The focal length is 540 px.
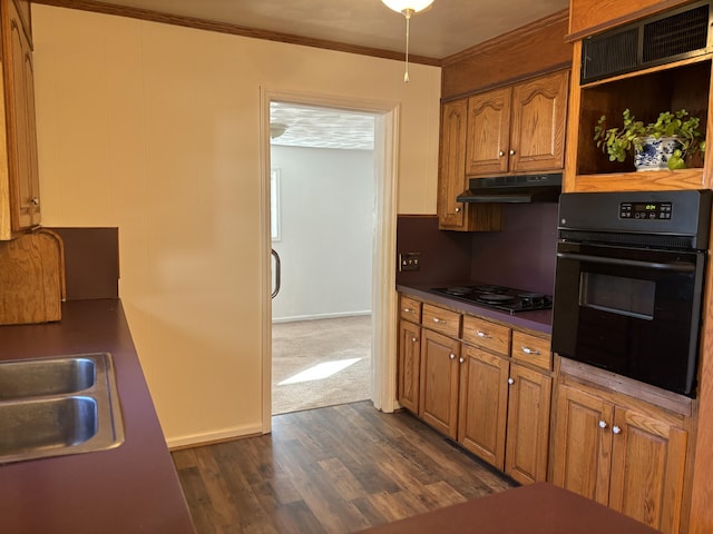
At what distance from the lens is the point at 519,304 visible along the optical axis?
2.86 metres

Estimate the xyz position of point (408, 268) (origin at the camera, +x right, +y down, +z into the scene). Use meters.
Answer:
(0.35, 0.01, 3.66)

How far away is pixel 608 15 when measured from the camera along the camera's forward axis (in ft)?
6.88

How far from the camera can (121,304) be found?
2.87 meters

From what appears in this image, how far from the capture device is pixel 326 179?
6.90 meters

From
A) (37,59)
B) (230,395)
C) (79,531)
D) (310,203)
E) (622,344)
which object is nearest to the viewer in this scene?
(79,531)

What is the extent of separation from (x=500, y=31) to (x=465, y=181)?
0.89 m

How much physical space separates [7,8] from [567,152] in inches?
85.0

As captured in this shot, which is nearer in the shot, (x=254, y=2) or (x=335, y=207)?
(x=254, y=2)

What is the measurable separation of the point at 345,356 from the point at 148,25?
132 inches

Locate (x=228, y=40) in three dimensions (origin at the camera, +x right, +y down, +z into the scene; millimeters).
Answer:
(-712, -1266, 3023)

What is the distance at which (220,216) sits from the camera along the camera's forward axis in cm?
311

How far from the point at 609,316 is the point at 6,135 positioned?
2.25 meters

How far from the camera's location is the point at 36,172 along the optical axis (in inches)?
99.4

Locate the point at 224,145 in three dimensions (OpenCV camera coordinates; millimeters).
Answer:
(-750, -693, 3074)

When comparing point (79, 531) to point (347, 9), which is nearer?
point (79, 531)

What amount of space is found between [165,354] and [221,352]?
0.31 m

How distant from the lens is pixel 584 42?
7.32 feet

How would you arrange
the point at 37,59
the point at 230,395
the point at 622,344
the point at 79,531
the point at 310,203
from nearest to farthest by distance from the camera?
the point at 79,531, the point at 622,344, the point at 37,59, the point at 230,395, the point at 310,203

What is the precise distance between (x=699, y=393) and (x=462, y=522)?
1.33 m

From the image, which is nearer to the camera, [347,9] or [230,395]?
[347,9]

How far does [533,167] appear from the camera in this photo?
2910 millimetres

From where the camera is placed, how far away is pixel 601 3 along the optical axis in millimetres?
2131
